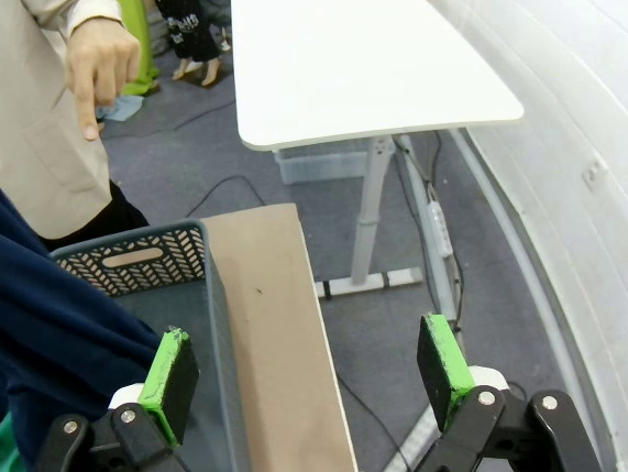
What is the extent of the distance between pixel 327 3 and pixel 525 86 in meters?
0.853

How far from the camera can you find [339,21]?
38.02 inches

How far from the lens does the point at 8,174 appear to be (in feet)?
1.886

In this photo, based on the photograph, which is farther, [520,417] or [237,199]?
[237,199]

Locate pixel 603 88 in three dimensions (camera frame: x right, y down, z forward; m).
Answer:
(0.881, -0.456, 0.939)

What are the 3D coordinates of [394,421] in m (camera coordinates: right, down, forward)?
(0.267, 0.617, 1.220)

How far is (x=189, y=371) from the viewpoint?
0.423 ft

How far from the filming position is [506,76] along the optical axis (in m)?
1.456

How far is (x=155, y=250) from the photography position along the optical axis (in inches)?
18.66

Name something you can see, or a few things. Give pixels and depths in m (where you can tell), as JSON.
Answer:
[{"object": "white side table", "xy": [349, 48], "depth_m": 0.875}, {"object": "hanging navy cloth", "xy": [29, 313]}]

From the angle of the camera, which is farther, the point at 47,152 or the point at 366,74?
the point at 366,74

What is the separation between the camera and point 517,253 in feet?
5.066

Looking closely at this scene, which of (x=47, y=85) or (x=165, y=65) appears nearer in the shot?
(x=47, y=85)

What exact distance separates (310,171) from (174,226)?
1377mm

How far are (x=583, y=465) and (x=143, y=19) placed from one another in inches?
102.15

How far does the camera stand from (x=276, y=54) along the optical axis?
2.863 feet

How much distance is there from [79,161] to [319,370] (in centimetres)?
59.3

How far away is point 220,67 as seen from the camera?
2404 mm
